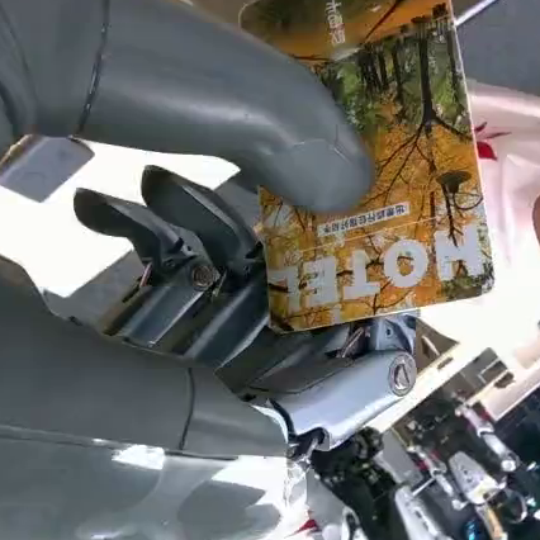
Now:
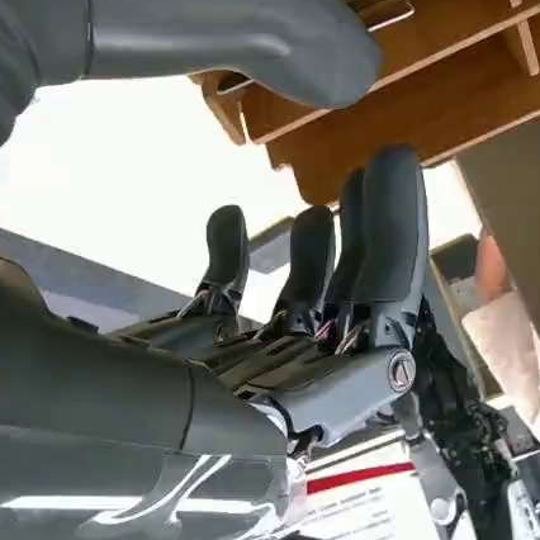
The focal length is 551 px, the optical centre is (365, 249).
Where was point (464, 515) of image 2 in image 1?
[358, 533]
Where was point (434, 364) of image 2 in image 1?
hidden
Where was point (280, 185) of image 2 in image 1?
hidden
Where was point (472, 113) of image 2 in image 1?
out of view
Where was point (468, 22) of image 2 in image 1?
out of view
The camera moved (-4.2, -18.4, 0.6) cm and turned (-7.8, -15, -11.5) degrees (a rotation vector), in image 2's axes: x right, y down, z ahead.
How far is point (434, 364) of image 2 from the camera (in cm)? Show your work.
In image 1: hidden, so can't triangulate
Depth ~ 208.6 cm
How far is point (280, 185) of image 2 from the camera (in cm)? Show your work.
In image 1: hidden, so can't triangulate
Depth ~ 44.1 cm
